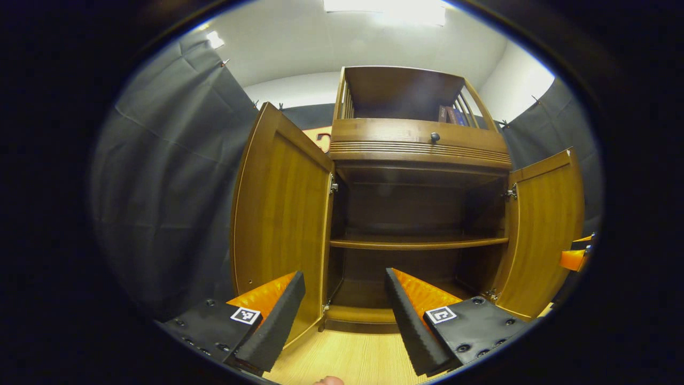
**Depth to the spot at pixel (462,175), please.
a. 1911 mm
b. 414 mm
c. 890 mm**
b.

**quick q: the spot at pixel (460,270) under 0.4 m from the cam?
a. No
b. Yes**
a.

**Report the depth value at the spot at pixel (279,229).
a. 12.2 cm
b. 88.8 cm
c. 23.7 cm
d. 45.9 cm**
c.

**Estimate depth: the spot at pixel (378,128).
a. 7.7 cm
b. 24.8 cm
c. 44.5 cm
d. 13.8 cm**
c.

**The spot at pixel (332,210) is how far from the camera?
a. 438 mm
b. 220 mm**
a.

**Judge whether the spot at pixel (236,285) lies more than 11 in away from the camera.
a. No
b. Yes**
a.

